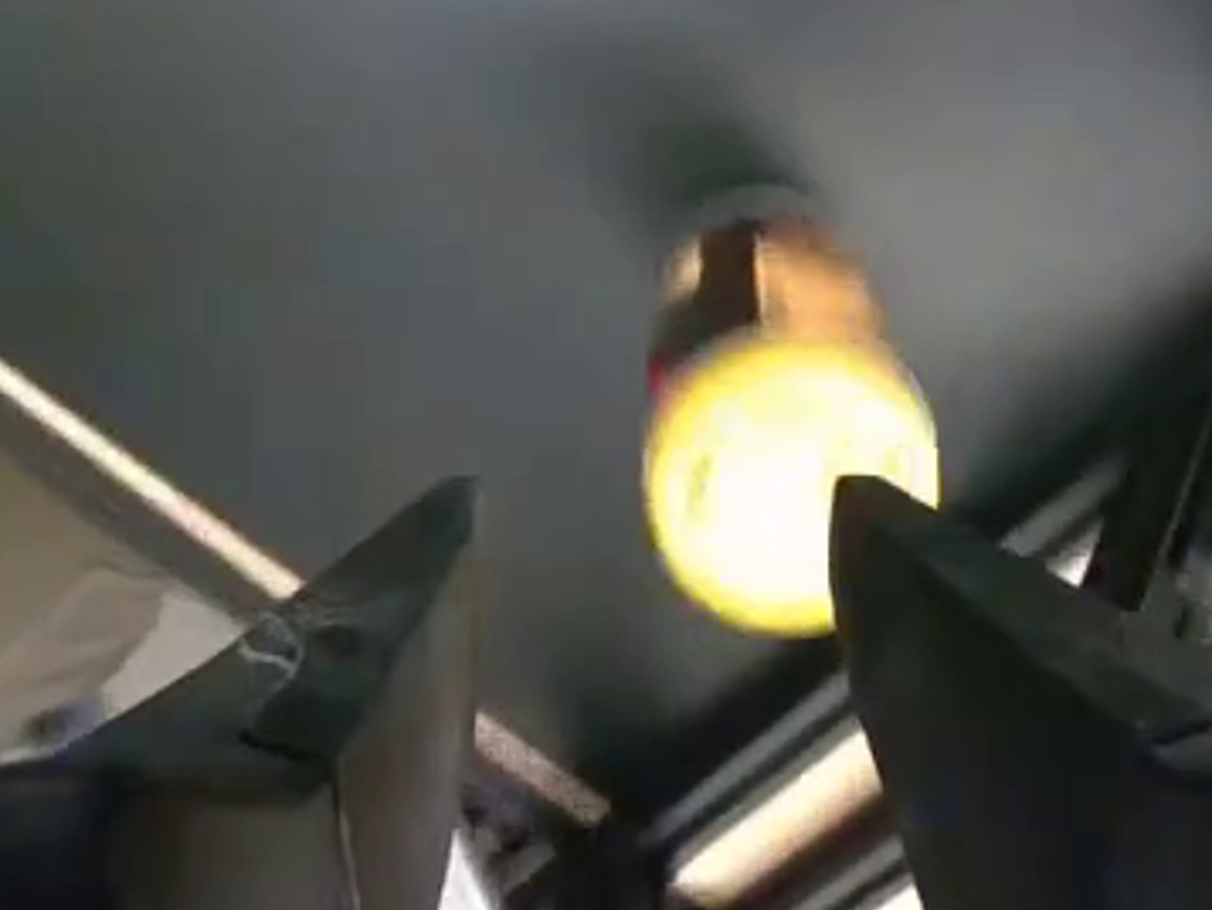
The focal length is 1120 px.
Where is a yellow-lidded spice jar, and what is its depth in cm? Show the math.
Location: (782, 436)
Edge pixels: (646, 424), (931, 424)
Span in the image = 931 − 646 = 285 px
Actual span ≈ 4.7 cm
Distance = focal length × actual span / span in the image = 1120 × 4.7 / 285 = 18.5 cm
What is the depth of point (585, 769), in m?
0.360
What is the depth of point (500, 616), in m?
0.341
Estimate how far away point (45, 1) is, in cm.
28.1
